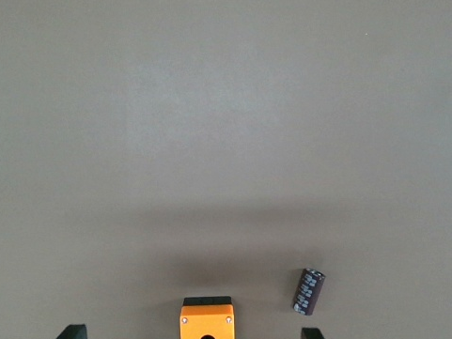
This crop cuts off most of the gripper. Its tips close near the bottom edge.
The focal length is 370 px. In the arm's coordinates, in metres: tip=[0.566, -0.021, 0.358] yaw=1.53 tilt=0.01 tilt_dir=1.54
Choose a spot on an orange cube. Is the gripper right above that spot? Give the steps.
Orange cube: pixel (209, 336)
Going straight down, the gripper lands at: (208, 217)
Gap right in the picture ~ -0.001 m
Gap up in the picture ~ -0.161 m
Picture right, in the arm's axes = (cos(yaw), sin(yaw)) = (cos(1.53), sin(1.53)) = (0.041, 0.999)
Picture up, in the arm's axes = (-sin(yaw), cos(yaw)) = (-0.999, 0.041)
Move = gap right * picture right + gap up * picture up = -0.001 * (0.041, 0.999) + (-0.161) * (-0.999, 0.041) = (0.161, -0.008) m
Target = tip + move = (0.566, -0.021) + (0.161, -0.008) = (0.727, -0.029) m
Distance to move = sqrt(0.161**2 + (-0.008)**2) = 0.161 m
Lined up (within 0.02 m)? 0.161 >= 0.02, so no
